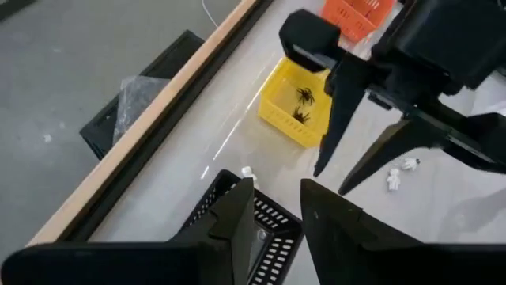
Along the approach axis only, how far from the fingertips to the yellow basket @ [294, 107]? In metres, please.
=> 0.288
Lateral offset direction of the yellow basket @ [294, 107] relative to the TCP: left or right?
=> right
